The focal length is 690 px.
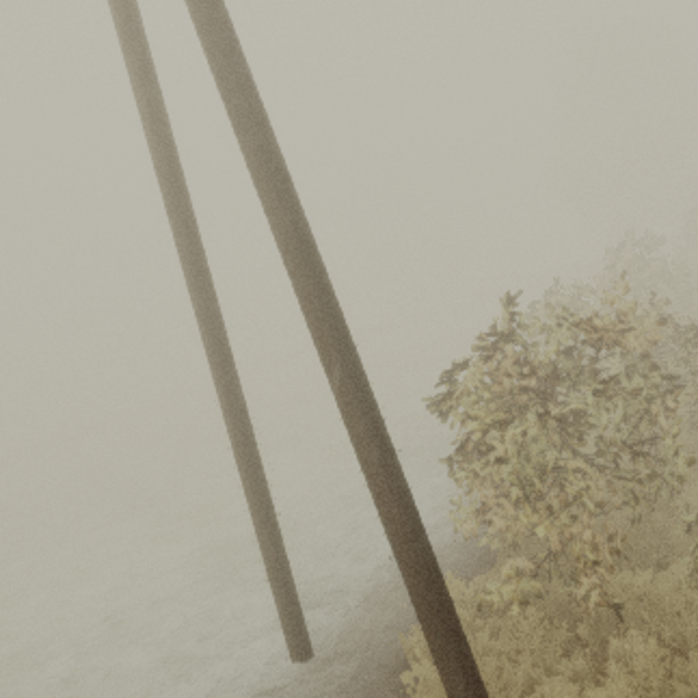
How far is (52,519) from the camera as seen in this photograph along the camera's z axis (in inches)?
1116

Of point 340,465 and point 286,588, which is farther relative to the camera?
point 340,465

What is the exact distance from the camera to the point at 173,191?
6.49 m

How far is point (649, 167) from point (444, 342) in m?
19.4

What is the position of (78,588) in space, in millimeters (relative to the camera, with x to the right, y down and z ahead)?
(-6167, 5555, 15809)

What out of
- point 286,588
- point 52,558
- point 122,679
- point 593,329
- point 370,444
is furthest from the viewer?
point 52,558

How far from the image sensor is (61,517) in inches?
1107

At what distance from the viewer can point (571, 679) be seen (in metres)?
5.75

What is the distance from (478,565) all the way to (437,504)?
10.6 feet

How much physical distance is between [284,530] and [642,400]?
933cm

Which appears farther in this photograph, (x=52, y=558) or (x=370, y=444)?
(x=52, y=558)

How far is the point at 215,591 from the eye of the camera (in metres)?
12.2

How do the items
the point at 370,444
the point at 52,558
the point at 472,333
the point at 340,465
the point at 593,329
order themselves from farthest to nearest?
the point at 472,333 → the point at 52,558 → the point at 340,465 → the point at 593,329 → the point at 370,444

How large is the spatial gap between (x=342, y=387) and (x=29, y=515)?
106 feet

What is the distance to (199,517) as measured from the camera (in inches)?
737

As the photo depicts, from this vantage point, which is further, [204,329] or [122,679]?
[122,679]
